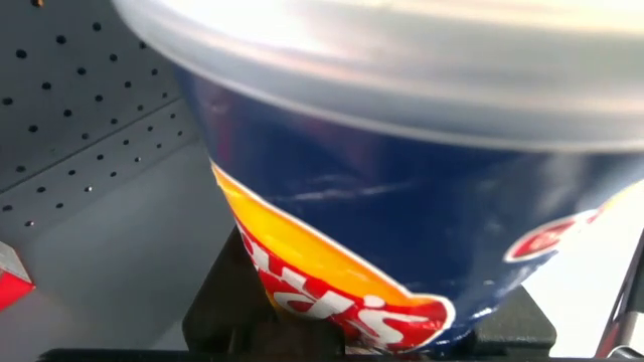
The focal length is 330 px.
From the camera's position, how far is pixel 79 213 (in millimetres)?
274

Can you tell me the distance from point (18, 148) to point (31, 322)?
0.388ft

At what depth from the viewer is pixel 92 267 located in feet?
0.814

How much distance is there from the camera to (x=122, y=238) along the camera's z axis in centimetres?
26.5

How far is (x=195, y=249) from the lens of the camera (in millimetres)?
266

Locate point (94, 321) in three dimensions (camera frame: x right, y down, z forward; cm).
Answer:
(-15.8, 9.4, 22.5)

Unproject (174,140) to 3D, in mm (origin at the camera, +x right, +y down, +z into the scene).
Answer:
(-142, -44, 317)

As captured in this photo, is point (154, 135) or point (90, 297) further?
point (154, 135)

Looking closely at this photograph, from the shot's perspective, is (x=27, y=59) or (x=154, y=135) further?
(x=154, y=135)

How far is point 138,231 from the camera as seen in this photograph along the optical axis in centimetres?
27.0

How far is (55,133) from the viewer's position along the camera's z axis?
0.763 feet

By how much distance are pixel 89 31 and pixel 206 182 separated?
0.470 ft

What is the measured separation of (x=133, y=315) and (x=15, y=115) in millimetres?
153

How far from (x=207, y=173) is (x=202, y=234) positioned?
0.066m

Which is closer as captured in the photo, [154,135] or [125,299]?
[125,299]

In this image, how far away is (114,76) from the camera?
0.243 m

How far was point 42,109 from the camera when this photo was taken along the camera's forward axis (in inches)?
8.61

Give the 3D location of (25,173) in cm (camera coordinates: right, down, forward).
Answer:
(-21.1, -0.8, 23.2)

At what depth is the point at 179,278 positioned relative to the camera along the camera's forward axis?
0.250 metres

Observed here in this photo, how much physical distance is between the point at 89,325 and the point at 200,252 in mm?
86

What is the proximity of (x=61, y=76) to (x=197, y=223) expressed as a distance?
140 millimetres
